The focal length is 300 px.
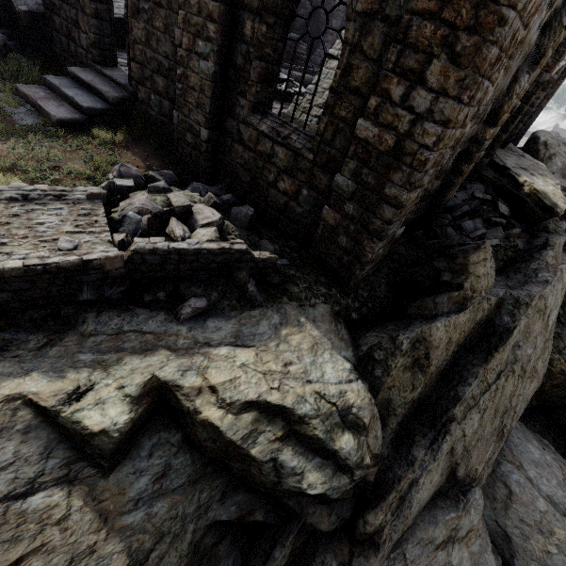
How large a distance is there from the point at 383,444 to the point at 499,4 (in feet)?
22.5

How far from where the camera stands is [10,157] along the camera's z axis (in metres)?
6.76

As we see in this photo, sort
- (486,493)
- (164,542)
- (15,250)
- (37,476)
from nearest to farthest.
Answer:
(37,476) → (164,542) → (15,250) → (486,493)

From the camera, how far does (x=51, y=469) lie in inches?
138

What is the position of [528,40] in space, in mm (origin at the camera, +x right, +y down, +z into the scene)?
(4787, -4703, 5879)

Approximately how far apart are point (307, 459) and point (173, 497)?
75.5 inches

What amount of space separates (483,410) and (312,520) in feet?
16.9

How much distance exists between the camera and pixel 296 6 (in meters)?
5.91

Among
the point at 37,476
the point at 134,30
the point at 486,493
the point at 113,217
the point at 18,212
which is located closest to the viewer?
the point at 37,476

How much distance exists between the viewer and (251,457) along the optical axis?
13.6 ft

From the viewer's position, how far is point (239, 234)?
640cm

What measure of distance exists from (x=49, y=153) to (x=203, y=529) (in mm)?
8472

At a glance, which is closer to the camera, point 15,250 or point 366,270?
point 15,250

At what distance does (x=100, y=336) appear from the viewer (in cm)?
449

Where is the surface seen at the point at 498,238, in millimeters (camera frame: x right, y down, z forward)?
(8143, -1660, 11299)

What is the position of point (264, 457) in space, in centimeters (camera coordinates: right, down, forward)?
(-26, 243, 416)

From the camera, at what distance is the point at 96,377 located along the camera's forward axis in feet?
13.2

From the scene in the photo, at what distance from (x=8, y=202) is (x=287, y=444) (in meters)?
5.63

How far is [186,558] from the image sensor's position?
3959mm

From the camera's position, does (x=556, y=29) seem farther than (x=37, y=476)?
Yes

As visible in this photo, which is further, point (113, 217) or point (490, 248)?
point (490, 248)

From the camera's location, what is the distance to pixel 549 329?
10.3 m

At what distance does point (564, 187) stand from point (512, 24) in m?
20.3
